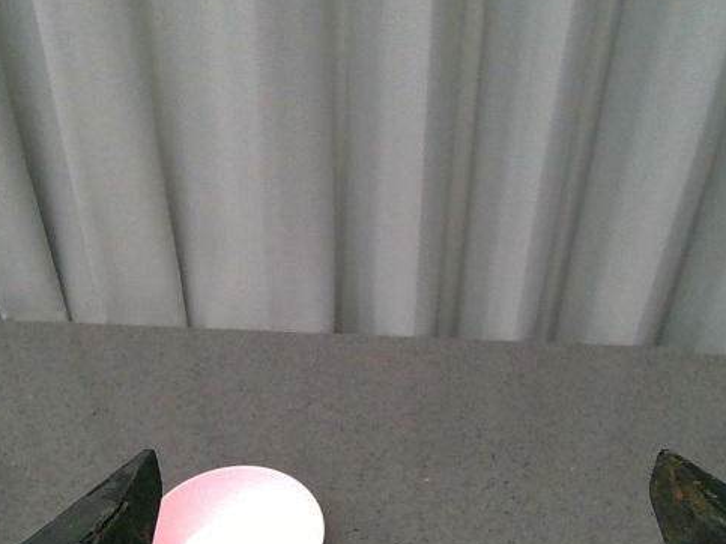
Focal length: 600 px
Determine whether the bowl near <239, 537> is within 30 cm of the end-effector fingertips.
no
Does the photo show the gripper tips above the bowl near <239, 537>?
yes
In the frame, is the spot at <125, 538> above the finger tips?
no
